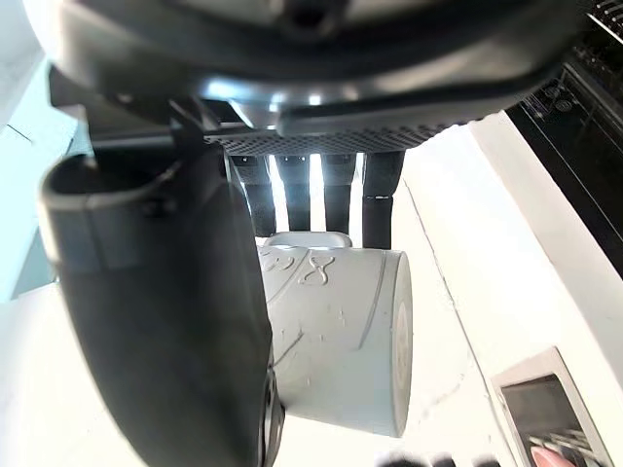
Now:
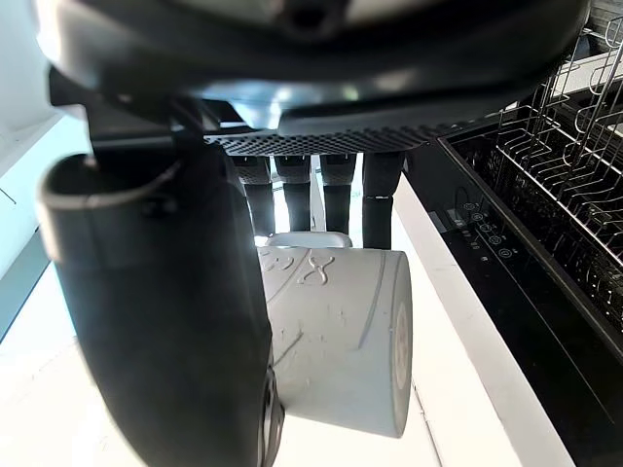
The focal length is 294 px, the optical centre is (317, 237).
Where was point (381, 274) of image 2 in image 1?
moved
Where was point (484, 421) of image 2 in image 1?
[538, 254]
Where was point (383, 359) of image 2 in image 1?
moved
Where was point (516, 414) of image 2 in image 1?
[575, 244]
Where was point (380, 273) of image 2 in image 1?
moved
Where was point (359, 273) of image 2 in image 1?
moved
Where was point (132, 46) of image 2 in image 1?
on the gripper
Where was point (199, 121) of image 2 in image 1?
on the gripper
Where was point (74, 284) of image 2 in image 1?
on the gripper
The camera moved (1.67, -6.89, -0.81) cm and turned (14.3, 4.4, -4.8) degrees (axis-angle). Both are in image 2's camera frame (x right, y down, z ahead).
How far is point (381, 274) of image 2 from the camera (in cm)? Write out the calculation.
In image 1: it moved, so can't triangulate
Estimated depth ≈ 10.0 cm
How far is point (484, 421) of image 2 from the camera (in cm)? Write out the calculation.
In image 1: (538, 254)
Lens distortion: small
Without the rotation = (538, 254) rotated by (-14.3, -4.4, 4.8) degrees = (510, 345)
Parallax in y = 345 − 421 = -76 px
Pixels from centre = 345 − 237 = 108 px
Depth = (focal length × move down − pixels from centre × move ahead) ÷ parallax = (294 × (-6.89) − 108 × (-0.81)) ÷ (-76) = (-2025.66 − (-87.48)) ÷ (-76) = -1938.18 ÷ (-76) = 25.5 cm
